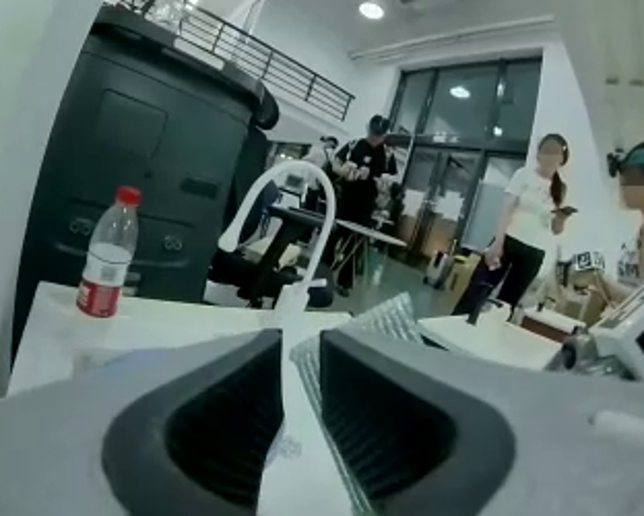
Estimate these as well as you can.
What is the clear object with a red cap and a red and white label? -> A plastic bottle
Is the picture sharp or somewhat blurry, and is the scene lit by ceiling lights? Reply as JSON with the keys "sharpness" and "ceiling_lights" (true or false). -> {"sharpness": "somewhat blurry", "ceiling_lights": true}
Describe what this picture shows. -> A gripper's two dark jaws point over a white table in a busy indoor workspace, with a large dark bin on the left and several people in the background.
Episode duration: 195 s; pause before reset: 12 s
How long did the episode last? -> The episode lasted 195 seconds.
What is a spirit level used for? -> A spirit level is used to check whether a surface is perfectly horizontal or vertical.
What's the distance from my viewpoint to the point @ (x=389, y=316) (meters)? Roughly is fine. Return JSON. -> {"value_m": 0.2}
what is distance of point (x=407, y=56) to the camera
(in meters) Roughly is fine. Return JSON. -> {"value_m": 6.0}
